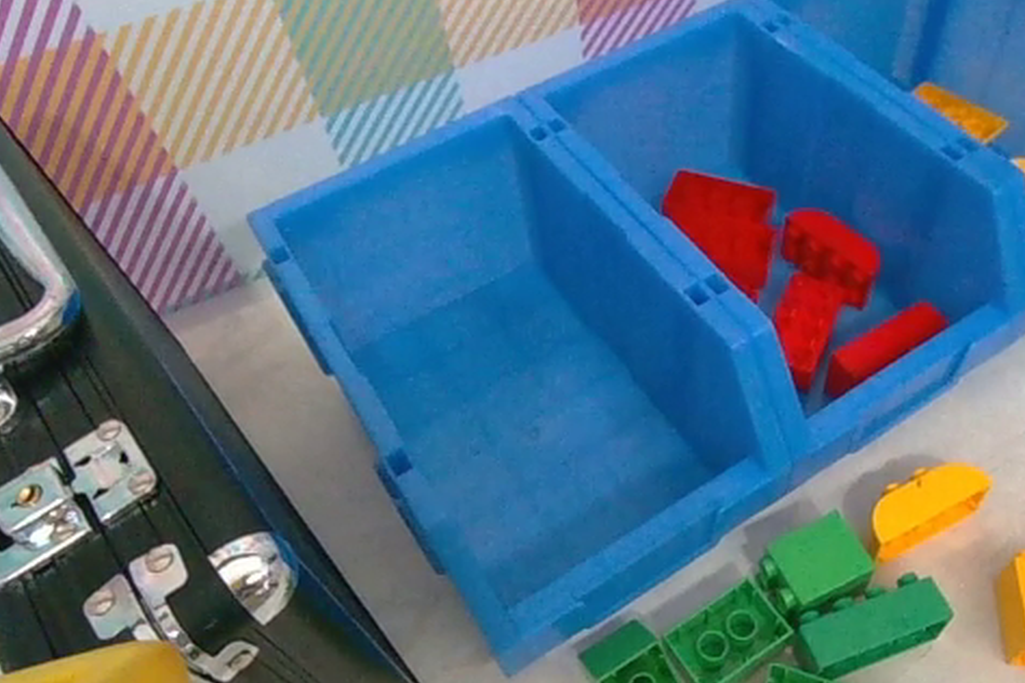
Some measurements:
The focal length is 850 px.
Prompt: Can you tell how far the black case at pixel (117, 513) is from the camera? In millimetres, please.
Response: It's 202 millimetres away.

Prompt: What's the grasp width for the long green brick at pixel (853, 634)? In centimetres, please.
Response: Roughly 2.7 centimetres.

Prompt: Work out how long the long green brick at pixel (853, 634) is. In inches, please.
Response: It comes to about 2.7 inches.

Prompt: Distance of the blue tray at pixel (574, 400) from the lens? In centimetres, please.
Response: Maybe 47.0 centimetres.

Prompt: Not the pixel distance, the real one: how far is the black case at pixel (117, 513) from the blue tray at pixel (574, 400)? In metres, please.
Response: Looks like 0.286 metres.

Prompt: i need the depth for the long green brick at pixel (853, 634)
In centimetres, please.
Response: Approximately 35.6 centimetres.

